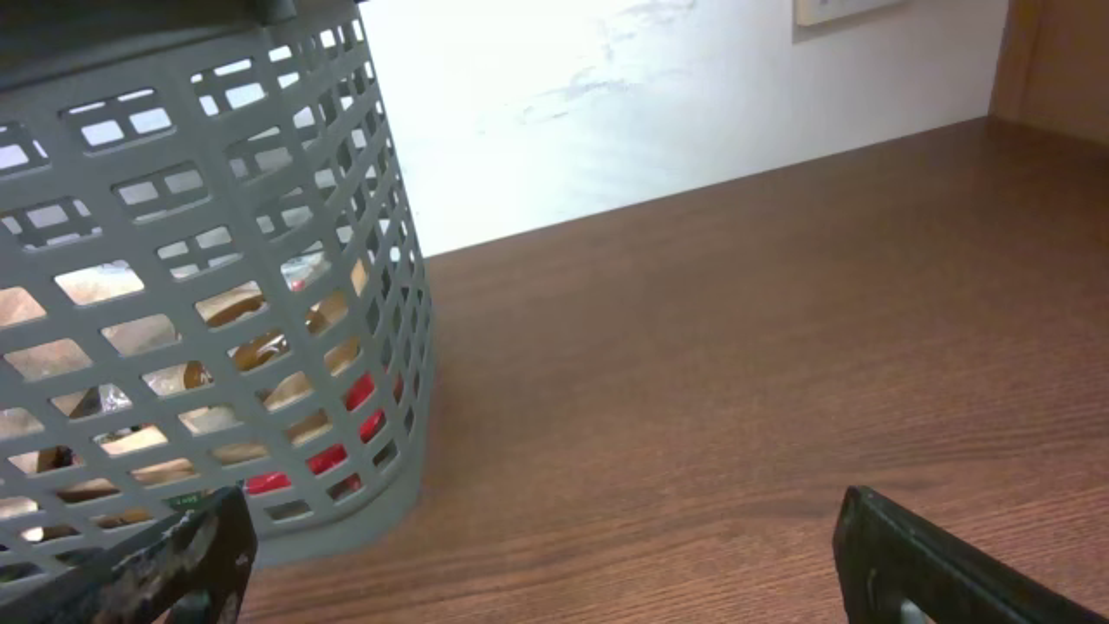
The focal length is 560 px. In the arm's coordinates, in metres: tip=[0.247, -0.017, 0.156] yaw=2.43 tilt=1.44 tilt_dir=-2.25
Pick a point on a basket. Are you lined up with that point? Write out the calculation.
Basket: at (217, 357)
Going straight down, the gripper lands: below the image
Error right in the image ≈ -0.144 m
Error up in the image ≈ 0.116 m
Image right, in the arm's axes = (cos(yaw), sin(yaw)) = (cos(2.43), sin(2.43)) = (-0.757, 0.653)
Image up, in the arm's axes = (-sin(yaw), cos(yaw)) = (-0.653, -0.757)
Move = error right × image right + error up × image up = -0.144 × (-0.757, 0.653) + 0.116 × (-0.653, -0.757) = (0.033, -0.182) m
Target = tip + move = (0.247, -0.017) + (0.033, -0.182) = (0.280, -0.199) m
Length of the move = √(0.033² + (-0.182)²) = 0.185 m
Lined up (within 0.02 m)? 0.185 ≥ 0.02, so no
